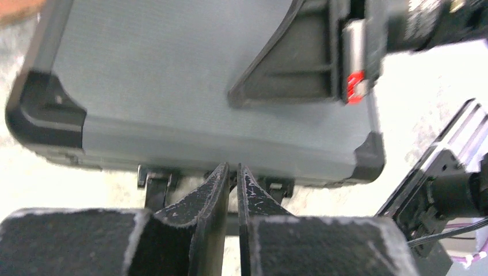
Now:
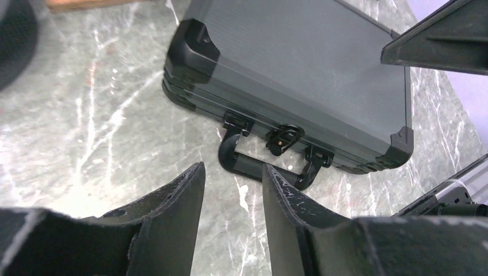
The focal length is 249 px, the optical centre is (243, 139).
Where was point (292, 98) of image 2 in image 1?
[210, 138]
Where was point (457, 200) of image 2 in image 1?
[444, 167]
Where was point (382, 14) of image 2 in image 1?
out of view
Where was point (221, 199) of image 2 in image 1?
hidden
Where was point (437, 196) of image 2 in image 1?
[423, 168]
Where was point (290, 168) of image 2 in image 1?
hidden
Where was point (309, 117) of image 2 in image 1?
[243, 154]
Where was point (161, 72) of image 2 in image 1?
hidden
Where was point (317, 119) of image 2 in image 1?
[254, 154]
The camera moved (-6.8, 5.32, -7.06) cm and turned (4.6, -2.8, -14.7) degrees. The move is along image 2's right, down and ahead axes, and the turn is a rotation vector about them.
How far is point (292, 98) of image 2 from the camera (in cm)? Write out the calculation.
In image 1: (210, 138)
Lens distortion: small
Without the rotation = (210, 138) rotated by (-4.6, 2.8, 14.7) degrees = (221, 151)
Shift in x = 221 - 292 = -71 px
Pixels from centre = 221 - 243 = -22 px
Depth = (focal length * move right - pixels from centre * move ahead) / shift = (249 * (-6.8) - (-22) * (-7.06)) / (-71) = (-1693.2 - 155.32) / (-71) = -1848.52 / (-71) = 26.0 cm
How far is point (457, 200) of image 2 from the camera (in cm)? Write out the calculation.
In image 1: (444, 167)
Lens distortion: small
Without the rotation = (444, 167) rotated by (-4.6, 2.8, 14.7) degrees = (452, 244)
Shift in y = 244 - 200 = 44 px
Pixels from centre = 244 - 139 = 105 px
Depth = (focal length * move down - pixels from centre * move ahead) / shift = (249 * 5.32 - 105 * (-7.06)) / 44 = (1324.68 - (-741.3)) / 44 = 2065.98 / 44 = 47.0 cm
